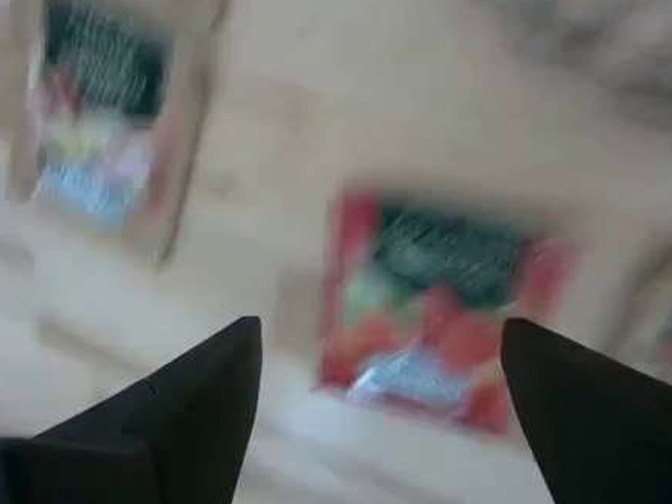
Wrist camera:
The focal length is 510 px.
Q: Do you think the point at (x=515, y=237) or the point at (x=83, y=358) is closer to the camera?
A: the point at (x=515, y=237)
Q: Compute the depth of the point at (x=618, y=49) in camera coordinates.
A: 11.0 centimeters
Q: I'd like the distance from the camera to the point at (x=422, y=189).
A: 13.9 centimeters
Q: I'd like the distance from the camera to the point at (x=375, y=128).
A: 13.6 centimeters
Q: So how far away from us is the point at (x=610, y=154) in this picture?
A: 12.2 centimeters
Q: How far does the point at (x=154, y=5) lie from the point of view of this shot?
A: 13.6 centimeters
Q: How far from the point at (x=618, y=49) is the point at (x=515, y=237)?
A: 5.0 centimeters
